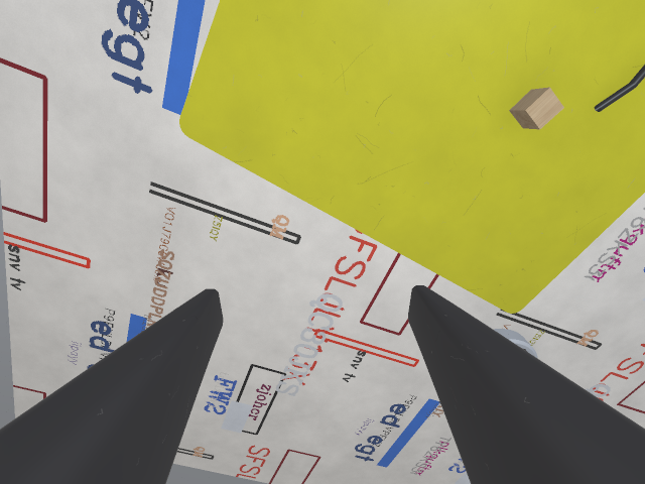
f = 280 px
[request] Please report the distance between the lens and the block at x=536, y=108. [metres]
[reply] 0.22
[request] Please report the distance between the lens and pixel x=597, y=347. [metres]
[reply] 0.35
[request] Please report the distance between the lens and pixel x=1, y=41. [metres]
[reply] 0.22
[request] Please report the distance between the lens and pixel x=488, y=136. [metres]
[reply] 0.25
